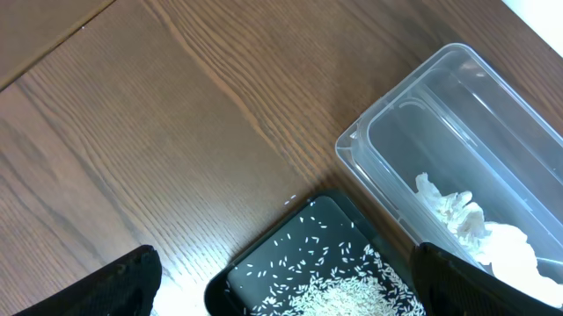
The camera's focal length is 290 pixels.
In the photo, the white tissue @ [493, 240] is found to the right of the gripper.
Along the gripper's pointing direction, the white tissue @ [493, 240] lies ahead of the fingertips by 15.9 cm.
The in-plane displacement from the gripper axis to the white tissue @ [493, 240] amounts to 22.2 cm right and 13.6 cm down.
